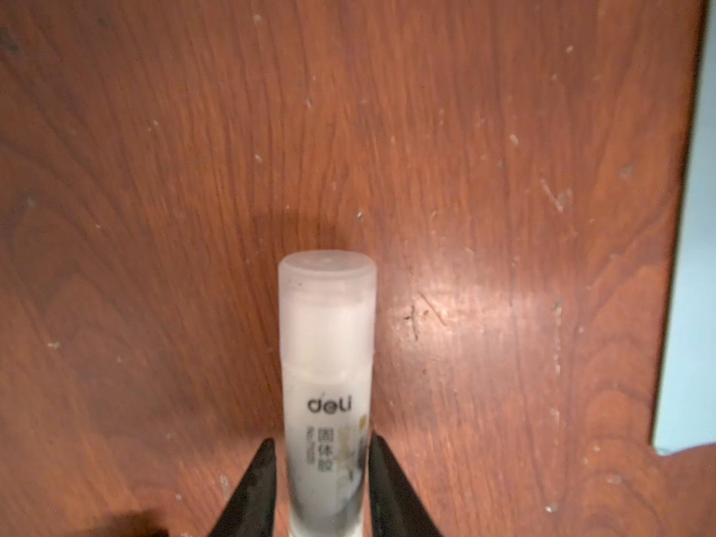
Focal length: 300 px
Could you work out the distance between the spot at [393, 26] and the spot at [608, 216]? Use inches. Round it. 3 inches
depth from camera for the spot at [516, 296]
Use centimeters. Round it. 10 centimeters
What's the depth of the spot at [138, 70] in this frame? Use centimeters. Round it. 8 centimeters
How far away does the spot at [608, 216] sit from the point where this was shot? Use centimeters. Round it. 10 centimeters
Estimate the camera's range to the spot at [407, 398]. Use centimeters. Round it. 11 centimeters
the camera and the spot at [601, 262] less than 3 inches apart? no
